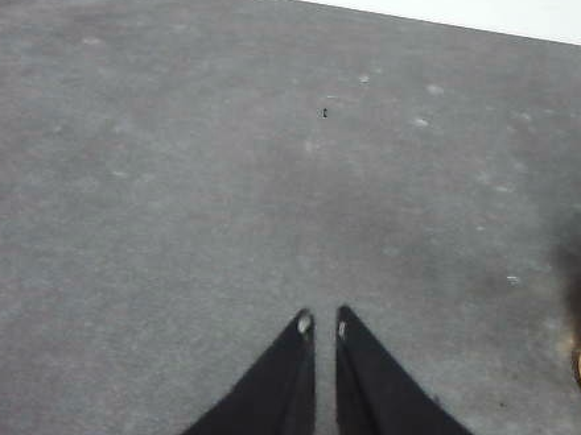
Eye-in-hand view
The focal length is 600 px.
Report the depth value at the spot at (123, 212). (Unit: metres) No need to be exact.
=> ~0.35 metres
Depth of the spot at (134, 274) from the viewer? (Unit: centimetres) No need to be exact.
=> ~31 centimetres
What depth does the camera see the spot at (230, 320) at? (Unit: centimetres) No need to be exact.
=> ~29 centimetres
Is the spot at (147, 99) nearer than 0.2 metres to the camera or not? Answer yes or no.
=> no
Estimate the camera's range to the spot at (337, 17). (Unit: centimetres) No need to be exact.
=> ~67 centimetres
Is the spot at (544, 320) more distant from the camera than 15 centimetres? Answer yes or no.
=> yes
